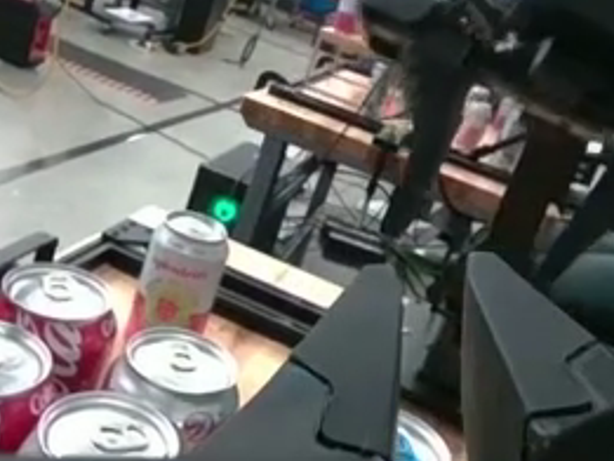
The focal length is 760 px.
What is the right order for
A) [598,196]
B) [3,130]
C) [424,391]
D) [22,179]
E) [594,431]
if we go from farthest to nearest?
[3,130] → [22,179] → [424,391] → [598,196] → [594,431]

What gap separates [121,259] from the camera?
0.796 m

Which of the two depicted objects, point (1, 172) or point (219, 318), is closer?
point (219, 318)

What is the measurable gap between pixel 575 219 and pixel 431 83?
0.266 feet

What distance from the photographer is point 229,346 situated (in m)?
0.730

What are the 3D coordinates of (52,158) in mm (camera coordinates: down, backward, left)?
(-323, -3411, 1130)

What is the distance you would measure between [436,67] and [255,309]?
0.512 metres

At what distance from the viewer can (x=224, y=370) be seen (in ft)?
1.235

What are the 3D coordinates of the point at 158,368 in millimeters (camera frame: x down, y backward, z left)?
(63, -359, 68)

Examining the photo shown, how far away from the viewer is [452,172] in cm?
173.0

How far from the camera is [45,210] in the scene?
292.1 centimetres

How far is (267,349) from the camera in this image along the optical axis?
0.750 m

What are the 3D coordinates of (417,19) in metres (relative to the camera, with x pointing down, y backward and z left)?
(-0.088, -0.312, -0.046)

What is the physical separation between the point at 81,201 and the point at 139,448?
293.8 cm

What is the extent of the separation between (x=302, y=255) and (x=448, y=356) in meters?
2.085

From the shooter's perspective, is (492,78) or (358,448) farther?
(492,78)

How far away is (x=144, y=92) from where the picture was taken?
15.867 ft

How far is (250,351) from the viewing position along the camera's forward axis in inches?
29.10

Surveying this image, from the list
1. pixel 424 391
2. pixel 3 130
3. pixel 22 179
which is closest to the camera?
pixel 424 391

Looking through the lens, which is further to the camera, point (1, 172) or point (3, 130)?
point (3, 130)

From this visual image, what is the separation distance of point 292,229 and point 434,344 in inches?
79.88

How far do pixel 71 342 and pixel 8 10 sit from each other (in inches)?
181.06

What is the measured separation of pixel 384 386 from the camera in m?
0.070
